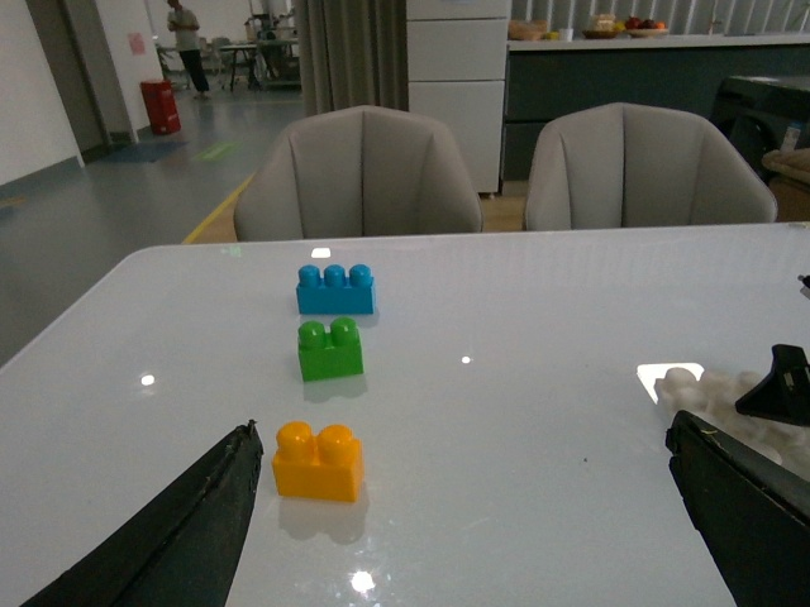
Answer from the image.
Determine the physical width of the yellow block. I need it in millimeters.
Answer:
69mm
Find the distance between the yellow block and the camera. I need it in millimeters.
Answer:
381mm
